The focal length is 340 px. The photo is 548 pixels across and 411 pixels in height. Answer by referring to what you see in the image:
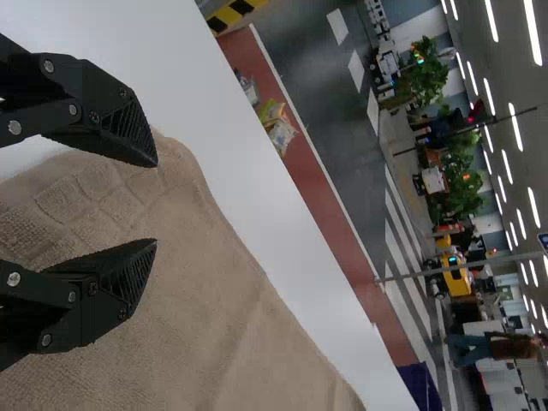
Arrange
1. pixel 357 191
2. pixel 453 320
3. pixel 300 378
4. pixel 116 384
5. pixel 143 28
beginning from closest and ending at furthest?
pixel 116 384 → pixel 143 28 → pixel 300 378 → pixel 357 191 → pixel 453 320

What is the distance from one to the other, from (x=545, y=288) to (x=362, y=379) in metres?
9.241

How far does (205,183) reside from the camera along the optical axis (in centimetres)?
33.5

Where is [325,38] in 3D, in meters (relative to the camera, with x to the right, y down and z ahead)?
(0.806, -2.525, 5.142)

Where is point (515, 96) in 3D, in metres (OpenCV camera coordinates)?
(4.765, -2.090, 6.559)

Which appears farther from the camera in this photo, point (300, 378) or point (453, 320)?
point (453, 320)

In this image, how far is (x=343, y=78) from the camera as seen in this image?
17.734 ft

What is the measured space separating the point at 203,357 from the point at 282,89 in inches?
112.59

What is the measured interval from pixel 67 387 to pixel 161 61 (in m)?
0.284

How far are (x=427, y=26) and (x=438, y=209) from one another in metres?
5.509

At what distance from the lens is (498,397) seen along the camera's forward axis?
24.322 feet

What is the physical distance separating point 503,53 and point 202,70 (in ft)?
26.255

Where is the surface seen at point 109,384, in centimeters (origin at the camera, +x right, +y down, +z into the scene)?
(-9.9, 10.9, 20.0)

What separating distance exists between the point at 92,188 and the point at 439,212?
1094.1cm

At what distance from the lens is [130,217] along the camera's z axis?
0.248m

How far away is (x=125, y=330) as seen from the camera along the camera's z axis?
220 mm

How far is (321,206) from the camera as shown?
2905mm

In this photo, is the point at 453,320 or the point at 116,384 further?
the point at 453,320

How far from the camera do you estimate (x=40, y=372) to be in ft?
0.566

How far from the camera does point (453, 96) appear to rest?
9.944m

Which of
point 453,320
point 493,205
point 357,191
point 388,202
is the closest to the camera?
point 357,191

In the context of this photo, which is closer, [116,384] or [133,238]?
[116,384]

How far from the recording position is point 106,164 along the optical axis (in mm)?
244
